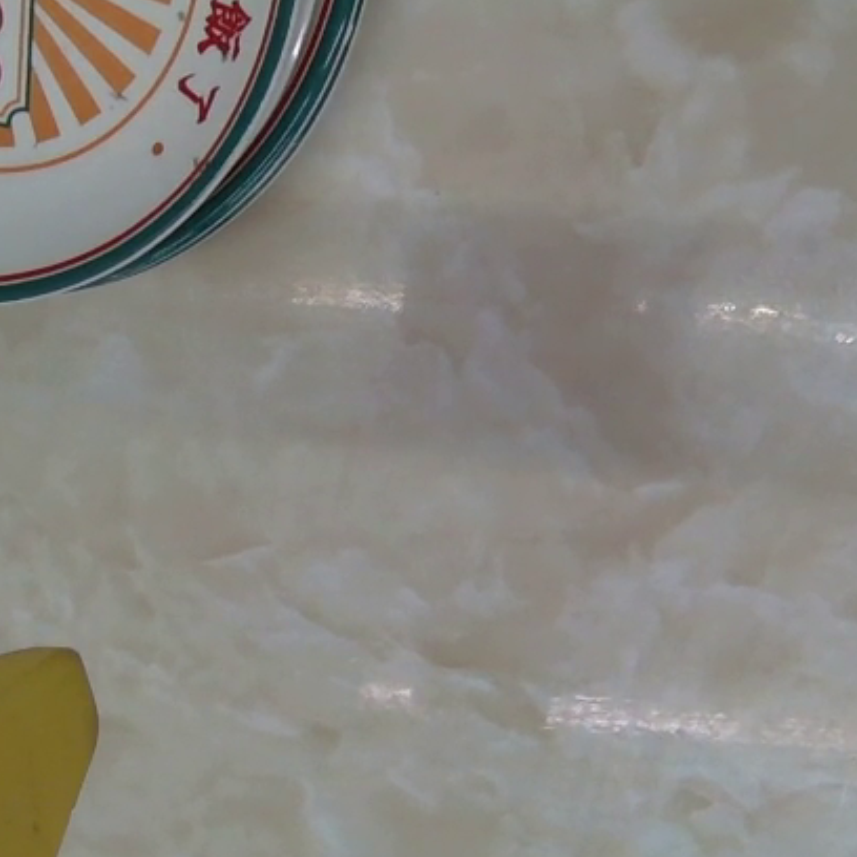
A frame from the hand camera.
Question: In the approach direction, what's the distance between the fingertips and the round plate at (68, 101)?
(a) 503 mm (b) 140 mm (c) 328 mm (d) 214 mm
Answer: b

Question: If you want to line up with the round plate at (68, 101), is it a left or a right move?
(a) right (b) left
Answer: b

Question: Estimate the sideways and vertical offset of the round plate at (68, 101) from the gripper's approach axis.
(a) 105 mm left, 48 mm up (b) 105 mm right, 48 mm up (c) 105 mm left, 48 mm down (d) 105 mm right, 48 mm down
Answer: a

